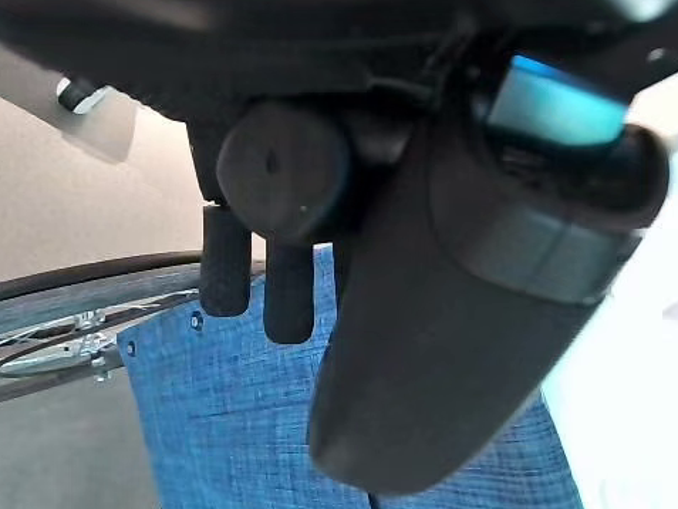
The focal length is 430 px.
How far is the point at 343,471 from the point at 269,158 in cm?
4.6

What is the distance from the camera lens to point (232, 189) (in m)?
0.061

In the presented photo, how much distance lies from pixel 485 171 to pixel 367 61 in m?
0.017

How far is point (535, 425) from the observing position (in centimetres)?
14.1

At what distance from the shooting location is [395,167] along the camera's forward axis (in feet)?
0.177

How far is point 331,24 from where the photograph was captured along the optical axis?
43 millimetres

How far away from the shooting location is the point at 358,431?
6.0 cm

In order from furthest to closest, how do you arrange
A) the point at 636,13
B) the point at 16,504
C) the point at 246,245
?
the point at 16,504, the point at 246,245, the point at 636,13

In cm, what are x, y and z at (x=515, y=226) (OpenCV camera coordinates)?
(1.8, -0.3, 4.4)

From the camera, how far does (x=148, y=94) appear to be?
0.185 feet

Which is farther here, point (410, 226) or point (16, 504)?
point (16, 504)

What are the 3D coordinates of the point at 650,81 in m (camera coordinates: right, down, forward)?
(0.032, -0.018, 0.047)

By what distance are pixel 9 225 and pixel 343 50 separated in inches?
30.51

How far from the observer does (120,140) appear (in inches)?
33.85

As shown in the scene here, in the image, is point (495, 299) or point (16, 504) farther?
point (16, 504)

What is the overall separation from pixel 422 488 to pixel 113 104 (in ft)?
3.289

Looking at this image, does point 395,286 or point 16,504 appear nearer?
point 395,286

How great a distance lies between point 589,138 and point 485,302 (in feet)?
0.067

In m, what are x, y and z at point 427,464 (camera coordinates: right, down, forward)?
(0.012, 0.029, 0.061)

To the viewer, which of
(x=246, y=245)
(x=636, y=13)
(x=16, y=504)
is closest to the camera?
(x=636, y=13)

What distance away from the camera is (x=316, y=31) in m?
0.044

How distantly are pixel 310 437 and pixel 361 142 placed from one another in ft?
0.149

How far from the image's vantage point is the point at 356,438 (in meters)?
0.060
